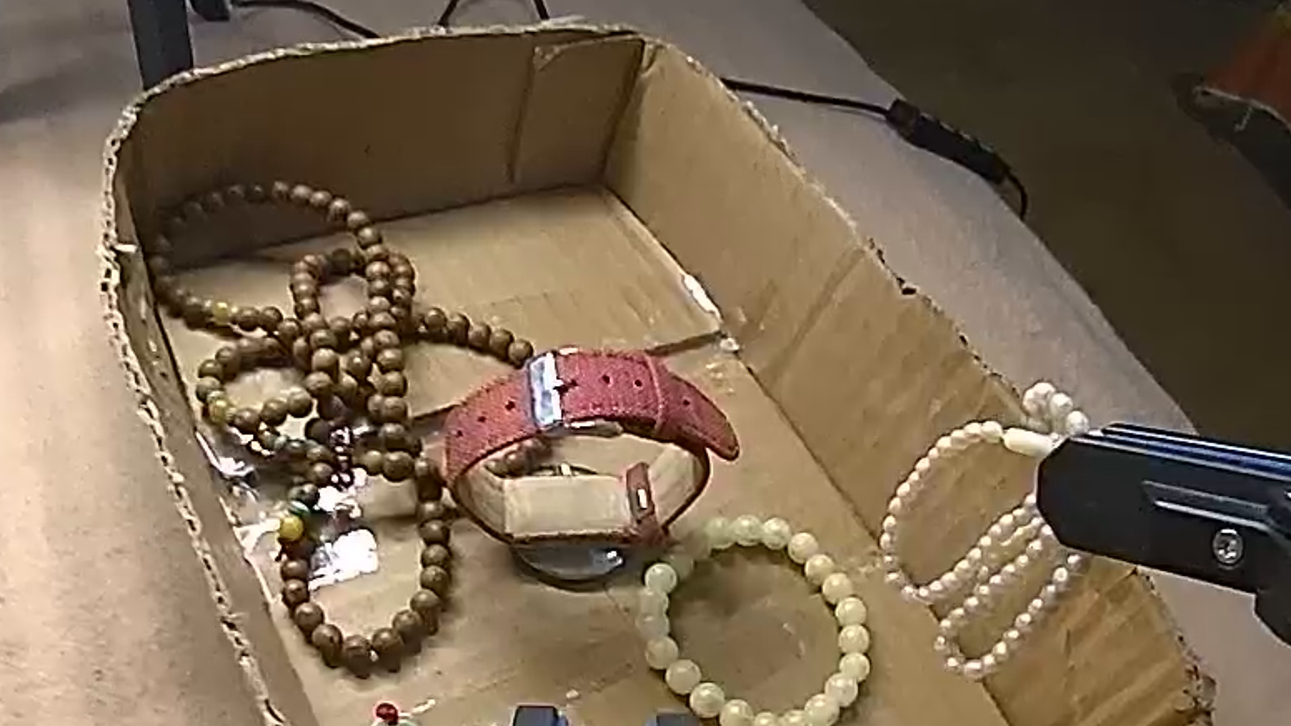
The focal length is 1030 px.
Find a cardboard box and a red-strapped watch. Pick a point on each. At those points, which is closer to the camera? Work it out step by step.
Cardboard box: pixel (578, 185), depth ≈ 33.5 cm
Red-strapped watch: pixel (578, 388), depth ≈ 20.9 cm
Depths: 20.9 < 33.5
Answer: red-strapped watch
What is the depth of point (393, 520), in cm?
24.6
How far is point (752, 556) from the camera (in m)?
0.262
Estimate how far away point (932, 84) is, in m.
1.186
